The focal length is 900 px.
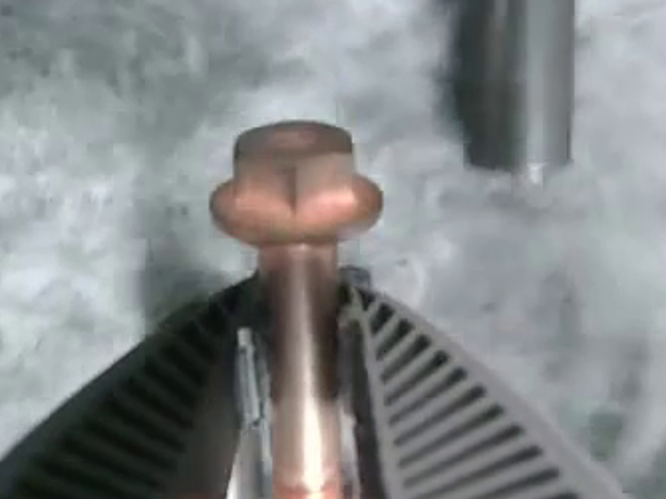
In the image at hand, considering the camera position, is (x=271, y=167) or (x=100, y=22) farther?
(x=100, y=22)

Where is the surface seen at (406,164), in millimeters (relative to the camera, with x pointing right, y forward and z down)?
(13, 160, -15)

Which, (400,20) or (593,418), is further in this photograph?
(593,418)

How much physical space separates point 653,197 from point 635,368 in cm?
3.4

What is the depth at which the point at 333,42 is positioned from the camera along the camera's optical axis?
0.497ft

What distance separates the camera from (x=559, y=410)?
178mm

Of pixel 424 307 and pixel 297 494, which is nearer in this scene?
pixel 297 494

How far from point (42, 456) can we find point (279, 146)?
1.86 inches

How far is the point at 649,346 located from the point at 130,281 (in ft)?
0.325

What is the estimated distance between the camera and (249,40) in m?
0.150

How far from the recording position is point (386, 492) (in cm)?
9.1

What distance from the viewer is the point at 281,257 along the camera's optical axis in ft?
0.399

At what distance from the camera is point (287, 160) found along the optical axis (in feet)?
0.374

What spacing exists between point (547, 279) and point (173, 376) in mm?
84

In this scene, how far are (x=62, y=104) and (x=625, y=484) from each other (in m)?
0.131

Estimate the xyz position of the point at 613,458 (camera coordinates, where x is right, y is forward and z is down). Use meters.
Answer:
(0.055, 0.183, 0.041)

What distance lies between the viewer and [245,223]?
0.118 meters

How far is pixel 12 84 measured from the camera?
0.484ft

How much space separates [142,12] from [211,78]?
0.016 m

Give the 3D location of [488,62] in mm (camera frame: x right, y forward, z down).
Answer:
(25, 145, -30)

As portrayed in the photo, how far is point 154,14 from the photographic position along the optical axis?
0.147m

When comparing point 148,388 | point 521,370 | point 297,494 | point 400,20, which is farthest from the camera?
point 521,370

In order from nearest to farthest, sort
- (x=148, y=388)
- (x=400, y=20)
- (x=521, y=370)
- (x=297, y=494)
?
(x=148, y=388), (x=297, y=494), (x=400, y=20), (x=521, y=370)
